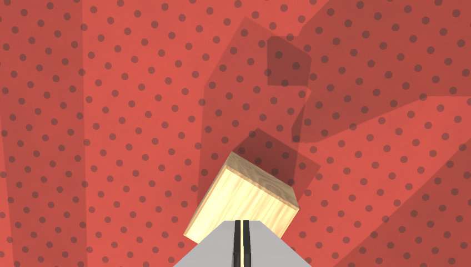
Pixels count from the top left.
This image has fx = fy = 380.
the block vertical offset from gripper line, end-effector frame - up 0.2 centimeters
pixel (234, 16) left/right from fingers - left 0.4 centimeters
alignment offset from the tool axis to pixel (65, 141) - left 11.0 centimeters / up 2.7 centimeters
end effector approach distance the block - 3.8 centimeters
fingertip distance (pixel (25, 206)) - 16.5 centimeters
